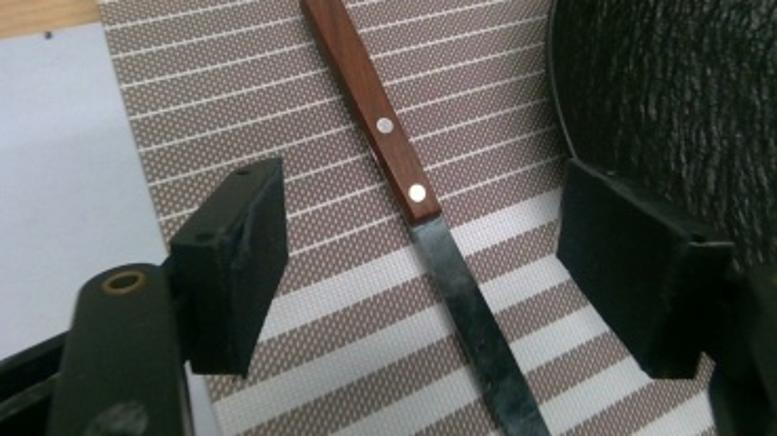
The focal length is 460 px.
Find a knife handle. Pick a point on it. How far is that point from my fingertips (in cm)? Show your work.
Where the fingertips would meet: at (417, 191), depth ≈ 11.2 cm
Knife handle: at (342, 45), depth ≈ 17.4 cm
Forward = object depth - fingertip depth = 17.4 - 11.2 = 6.2 cm
Right of the fingertips ≈ -2.3 cm
Down from the fingertips ≈ -5.5 cm
Distance = √(forward² + right² + down²) = √(6.2² + (-2.3)² + (-5.5)²) = 8.6 cm
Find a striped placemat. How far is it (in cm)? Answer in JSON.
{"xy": [226, 83], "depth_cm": 17.2}
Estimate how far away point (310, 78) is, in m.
0.179
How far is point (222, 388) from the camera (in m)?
0.142
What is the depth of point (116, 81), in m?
0.165
